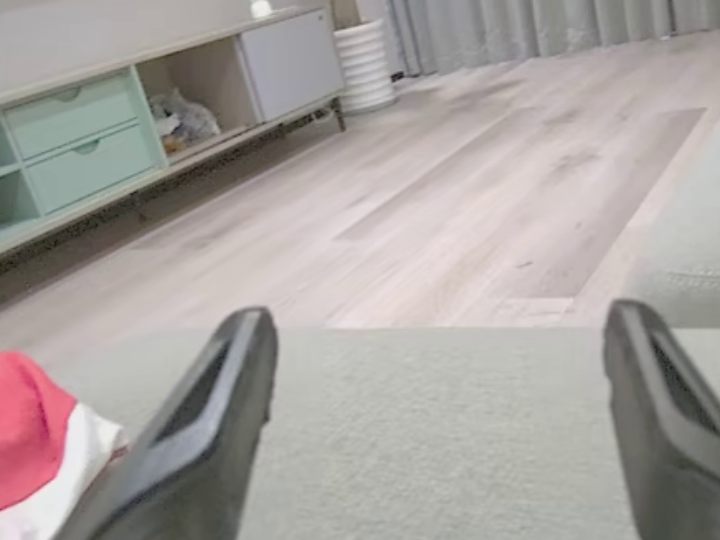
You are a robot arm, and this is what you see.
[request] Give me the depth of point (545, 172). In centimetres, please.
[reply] 201.5
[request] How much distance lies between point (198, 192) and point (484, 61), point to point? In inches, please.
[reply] 68.7
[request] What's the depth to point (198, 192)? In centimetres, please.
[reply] 285.3
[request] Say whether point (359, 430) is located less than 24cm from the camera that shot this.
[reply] No
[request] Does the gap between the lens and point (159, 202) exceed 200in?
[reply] No
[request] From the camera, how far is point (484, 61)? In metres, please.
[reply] 3.924
